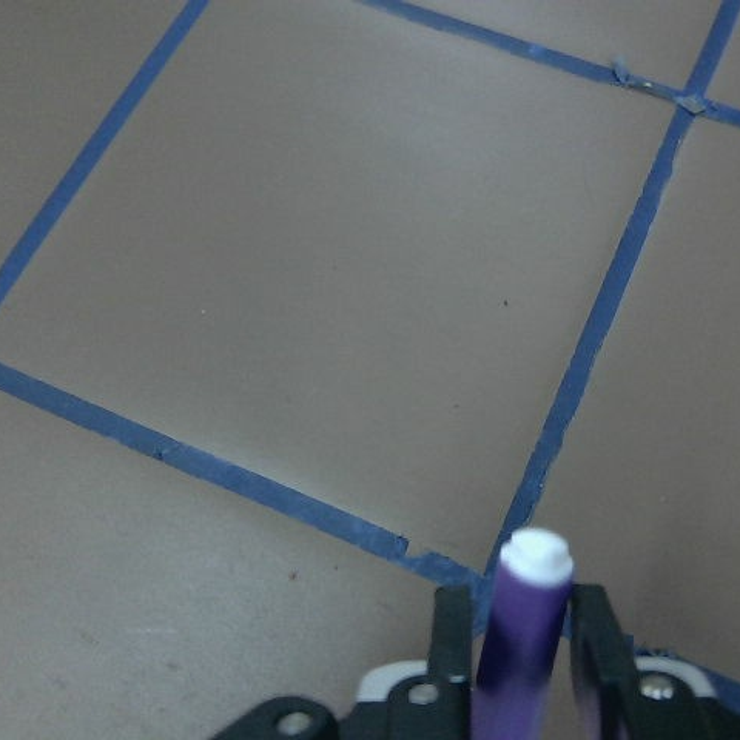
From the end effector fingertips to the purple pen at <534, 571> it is 0.9 inches.
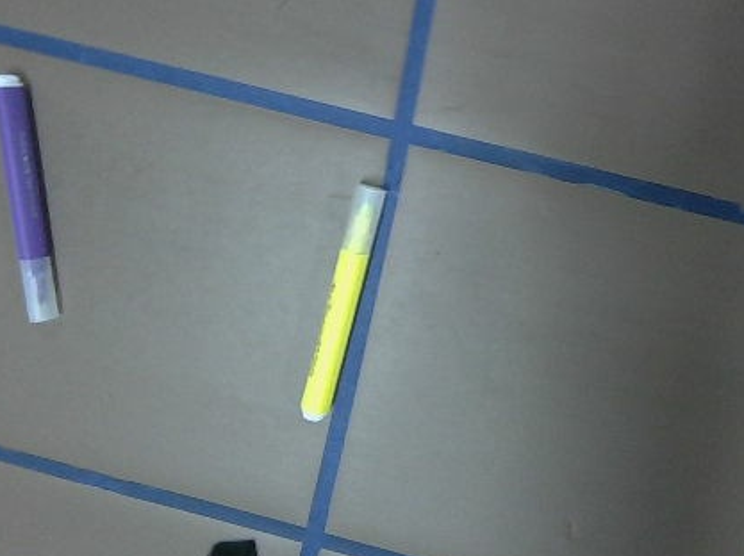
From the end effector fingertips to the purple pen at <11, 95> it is 15.1 inches.
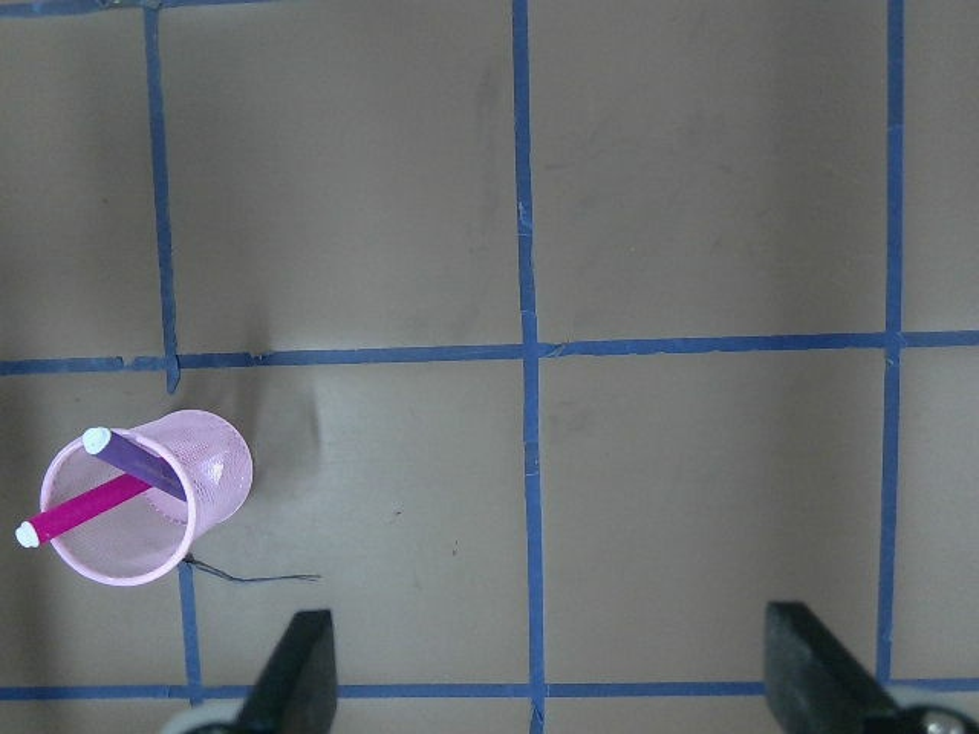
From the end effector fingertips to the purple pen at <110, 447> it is 12.2 inches.
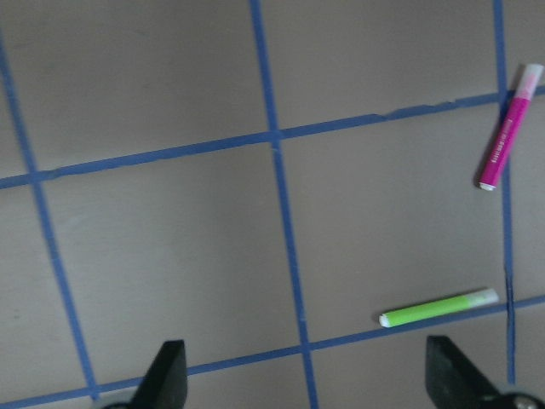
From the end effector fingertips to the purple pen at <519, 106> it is 14.7 inches.
